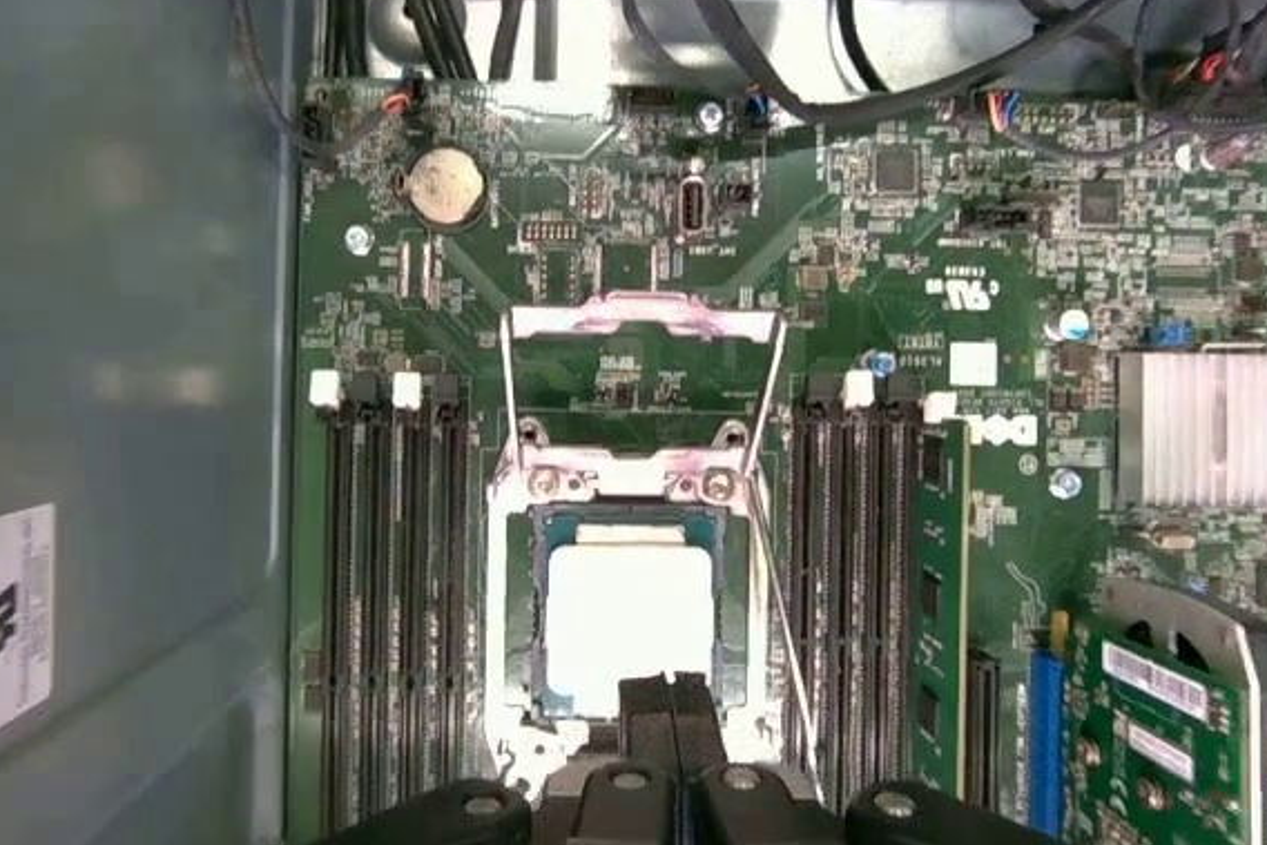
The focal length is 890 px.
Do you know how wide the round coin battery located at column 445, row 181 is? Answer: In reality, the round coin battery located at column 445, row 181 is 0.023 m wide.
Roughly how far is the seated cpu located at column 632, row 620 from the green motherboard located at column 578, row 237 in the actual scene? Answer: Going straight from the seated cpu located at column 632, row 620 to the green motherboard located at column 578, row 237 covers 0.103 m.
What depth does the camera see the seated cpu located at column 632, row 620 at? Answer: In this image, the depth of the seated cpu located at column 632, row 620 is roughly 0.230 m.
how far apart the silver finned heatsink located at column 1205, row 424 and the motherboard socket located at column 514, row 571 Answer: From the silver finned heatsink located at column 1205, row 424 to the motherboard socket located at column 514, row 571 it is 0.190 m.
